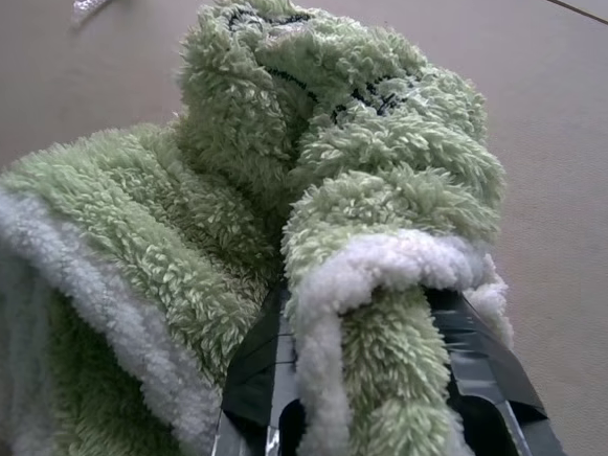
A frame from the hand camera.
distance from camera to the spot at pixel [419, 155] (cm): 8
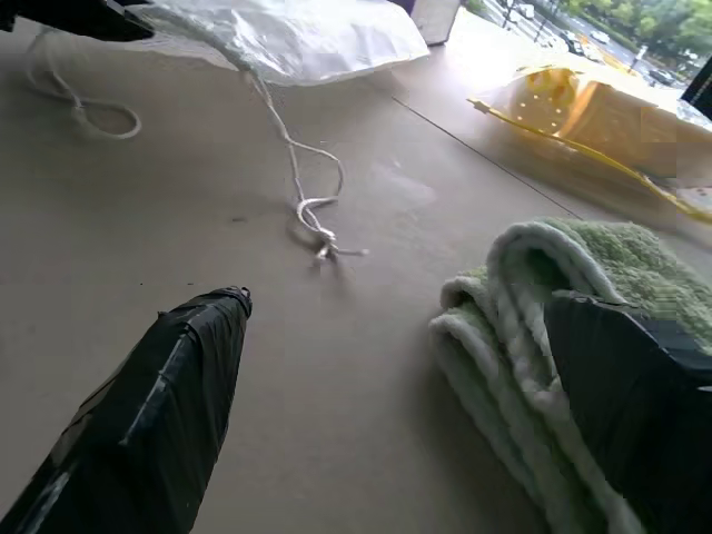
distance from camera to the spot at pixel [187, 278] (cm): 19
